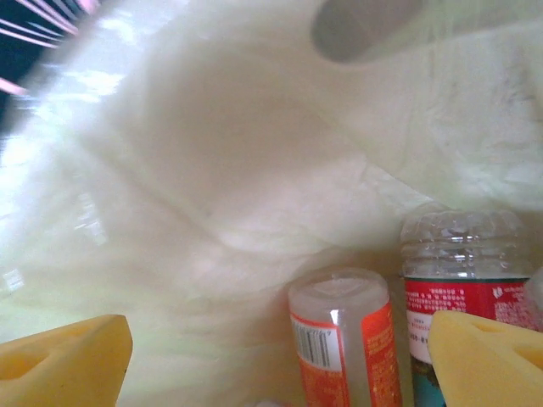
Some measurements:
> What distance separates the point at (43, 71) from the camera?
19.1 cm.
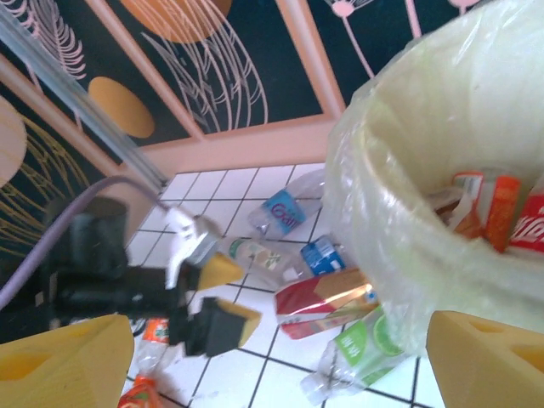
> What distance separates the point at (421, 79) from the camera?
28.8 cm.
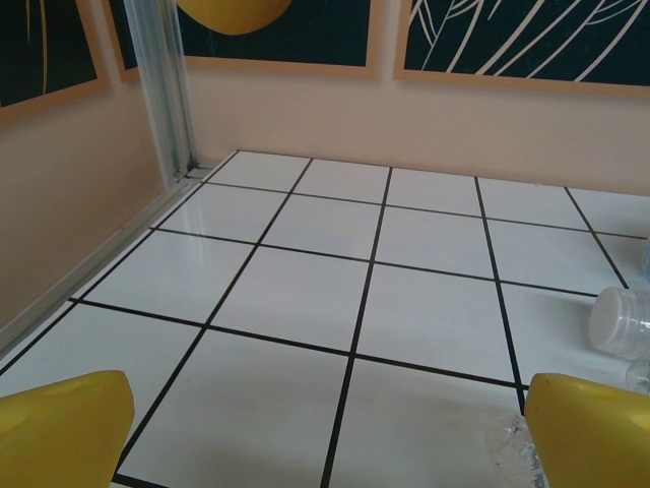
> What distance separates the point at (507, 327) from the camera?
27.4 cm.
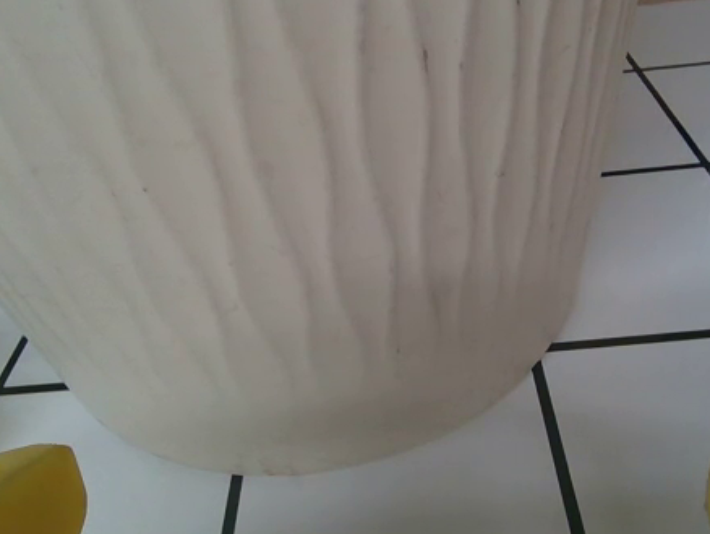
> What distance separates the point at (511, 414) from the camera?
20.7 cm.
